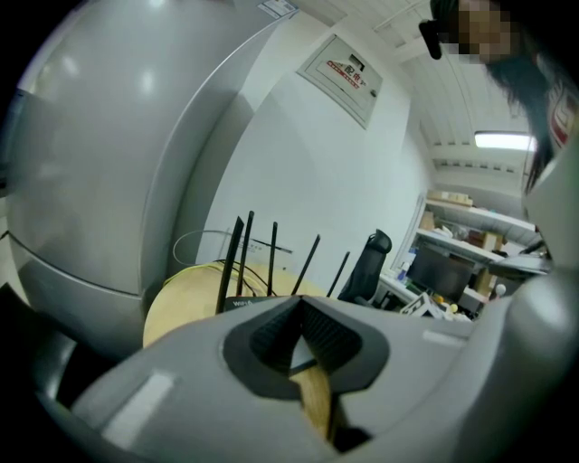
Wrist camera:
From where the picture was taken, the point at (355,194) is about sixty-nine centimetres away.
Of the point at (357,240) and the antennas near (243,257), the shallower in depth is the antennas near (243,257).
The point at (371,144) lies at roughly sixty-five centimetres from the camera.
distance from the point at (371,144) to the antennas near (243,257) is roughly eighty-six centimetres
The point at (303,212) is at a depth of sixty-one centimetres.
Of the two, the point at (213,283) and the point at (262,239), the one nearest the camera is the point at (213,283).
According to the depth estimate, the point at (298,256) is sixty-seven centimetres from the camera.
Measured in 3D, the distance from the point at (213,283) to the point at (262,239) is twenty-nine centimetres.
